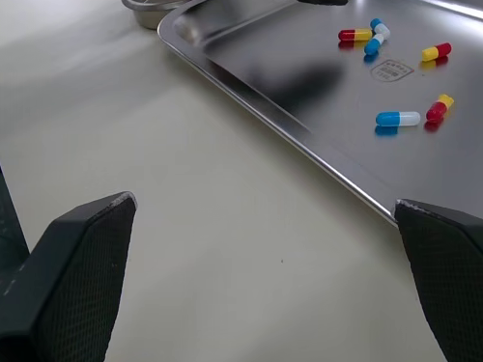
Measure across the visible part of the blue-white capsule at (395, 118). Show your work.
Real size ≈ 2.3 cm
Edge pixels: (376, 118), (420, 118)
Apparent size = 420 - 376 = 44 px
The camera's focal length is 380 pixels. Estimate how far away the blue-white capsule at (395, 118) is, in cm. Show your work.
Distance = focal length · real size / apparent size = 380 · 2.3 / 44 = 19.9 cm
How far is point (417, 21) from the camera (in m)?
0.267
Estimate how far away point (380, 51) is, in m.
0.250
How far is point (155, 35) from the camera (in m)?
0.334
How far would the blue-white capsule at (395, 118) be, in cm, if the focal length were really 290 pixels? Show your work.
Distance = focal length · real size / apparent size = 290 · 2.3 / 44 = 15.2 cm
